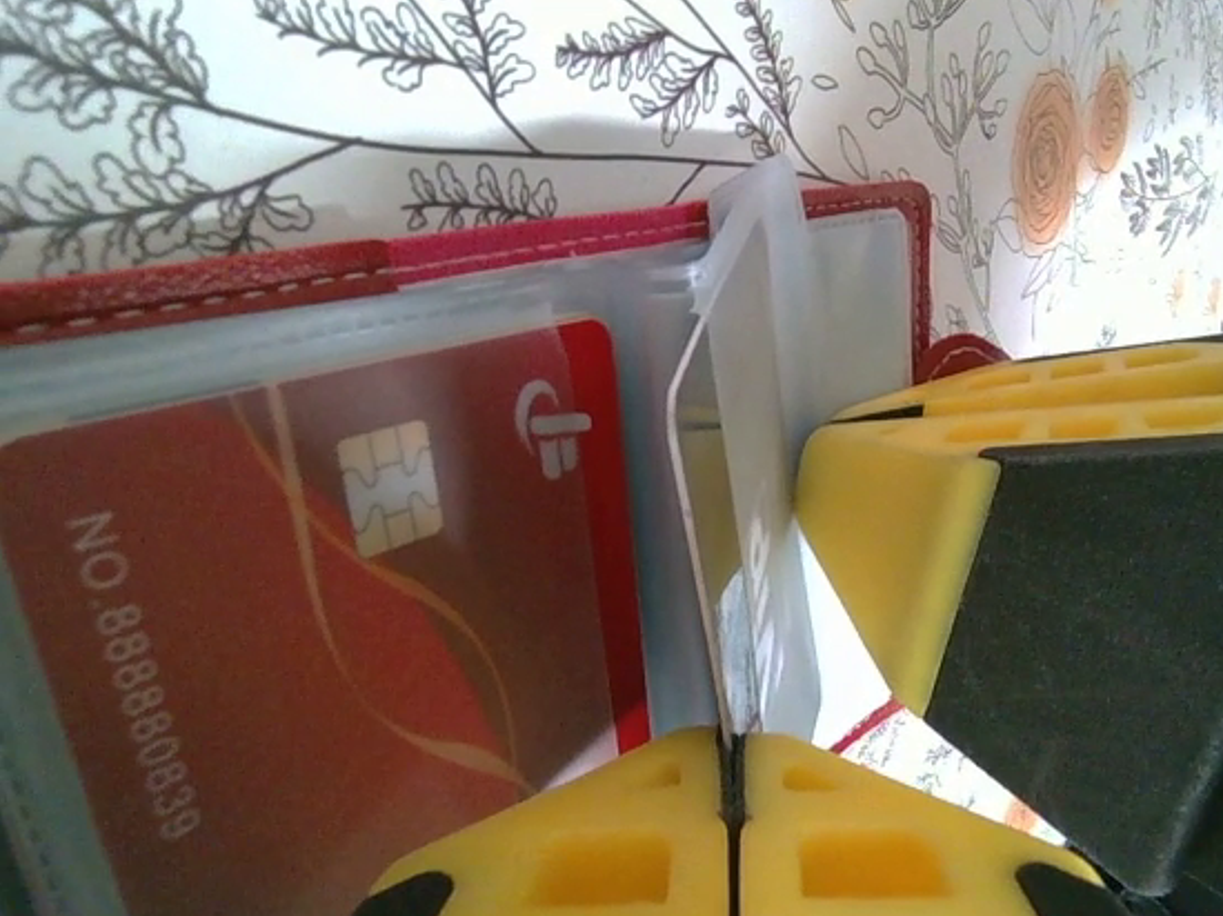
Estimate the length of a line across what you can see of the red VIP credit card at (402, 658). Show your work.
Physical size ≈ 5.5 cm
Endpoints: (64, 730), (636, 609)
Apparent size = sqrt((636 - 64)^2 + (730 - 609)^2) = 585 px
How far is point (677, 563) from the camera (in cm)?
10.6
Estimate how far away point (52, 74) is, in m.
0.06
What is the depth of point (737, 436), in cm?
10.4
